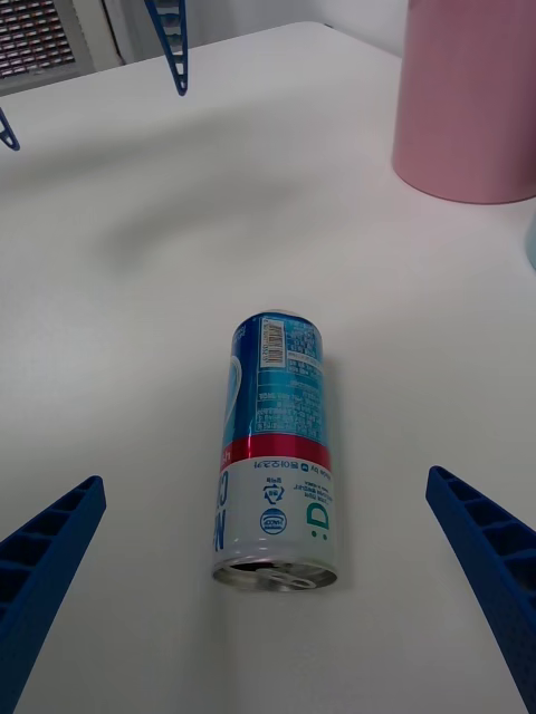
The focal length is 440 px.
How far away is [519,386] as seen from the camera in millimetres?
253

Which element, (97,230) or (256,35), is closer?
(97,230)

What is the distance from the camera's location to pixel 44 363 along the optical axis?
30.1 centimetres

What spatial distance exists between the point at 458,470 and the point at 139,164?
1.435ft

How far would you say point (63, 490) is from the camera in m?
0.239

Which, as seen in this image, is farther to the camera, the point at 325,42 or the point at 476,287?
the point at 325,42

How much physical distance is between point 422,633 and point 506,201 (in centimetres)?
33.8

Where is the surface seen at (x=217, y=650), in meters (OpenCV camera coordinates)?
(-0.020, 0.124, 0.185)

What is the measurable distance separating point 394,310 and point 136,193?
0.286 metres

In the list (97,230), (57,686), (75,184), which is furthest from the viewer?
(75,184)

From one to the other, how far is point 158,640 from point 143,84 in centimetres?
70.4

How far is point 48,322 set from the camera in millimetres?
326

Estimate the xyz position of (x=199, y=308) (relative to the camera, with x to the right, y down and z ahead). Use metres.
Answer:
(-0.047, -0.038, 0.321)

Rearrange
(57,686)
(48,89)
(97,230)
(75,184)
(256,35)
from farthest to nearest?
1. (256,35)
2. (48,89)
3. (75,184)
4. (97,230)
5. (57,686)

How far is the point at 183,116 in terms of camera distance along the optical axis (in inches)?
21.49

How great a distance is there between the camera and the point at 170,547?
8.45 inches

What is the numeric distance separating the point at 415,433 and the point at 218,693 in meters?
0.154

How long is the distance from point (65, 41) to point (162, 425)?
11.177 feet

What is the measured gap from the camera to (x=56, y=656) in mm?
189

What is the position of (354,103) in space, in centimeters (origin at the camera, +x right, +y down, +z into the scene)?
(11.0, -31.1, 52.5)

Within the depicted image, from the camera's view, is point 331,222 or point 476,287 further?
point 331,222

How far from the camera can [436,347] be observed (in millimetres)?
278

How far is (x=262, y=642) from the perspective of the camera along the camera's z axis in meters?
0.186
